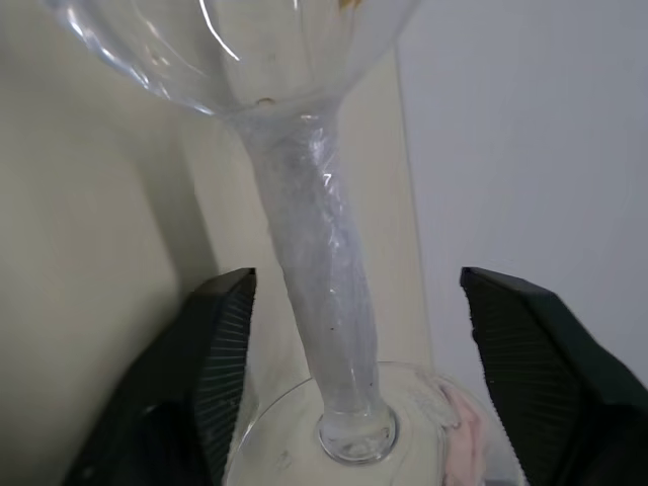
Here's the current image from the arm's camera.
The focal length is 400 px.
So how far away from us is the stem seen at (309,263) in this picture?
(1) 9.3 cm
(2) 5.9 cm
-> (1)
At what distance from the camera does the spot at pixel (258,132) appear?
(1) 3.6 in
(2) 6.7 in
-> (1)
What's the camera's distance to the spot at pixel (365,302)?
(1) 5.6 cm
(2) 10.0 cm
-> (2)
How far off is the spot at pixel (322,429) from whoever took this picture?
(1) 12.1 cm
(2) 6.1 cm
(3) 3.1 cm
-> (1)
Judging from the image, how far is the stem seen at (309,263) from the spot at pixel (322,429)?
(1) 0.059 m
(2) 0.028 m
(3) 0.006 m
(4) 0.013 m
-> (1)
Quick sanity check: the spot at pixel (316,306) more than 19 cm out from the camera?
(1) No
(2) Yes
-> (1)
